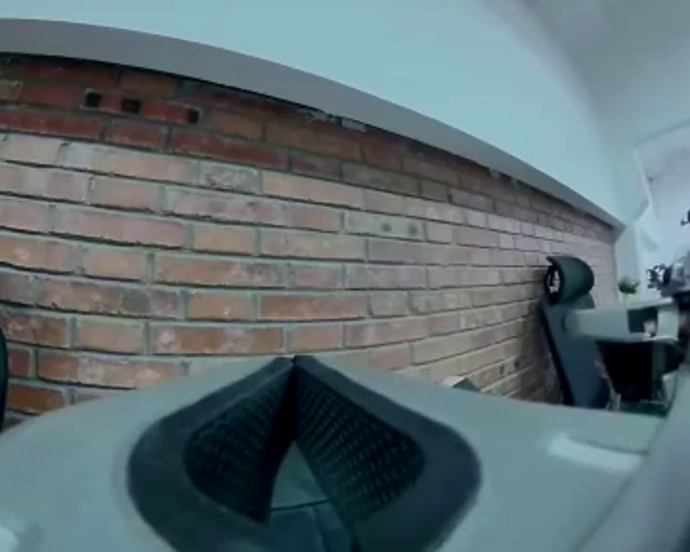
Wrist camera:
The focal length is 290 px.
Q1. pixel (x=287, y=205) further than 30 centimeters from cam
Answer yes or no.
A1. Yes.

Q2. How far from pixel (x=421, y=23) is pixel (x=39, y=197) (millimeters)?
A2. 953 millimeters.

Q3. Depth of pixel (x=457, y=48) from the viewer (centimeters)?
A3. 67.2 centimeters.

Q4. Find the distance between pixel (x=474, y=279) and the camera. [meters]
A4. 0.834 meters.

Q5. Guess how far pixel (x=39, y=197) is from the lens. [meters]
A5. 0.295 meters.

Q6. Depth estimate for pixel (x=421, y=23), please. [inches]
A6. 23.4 inches.

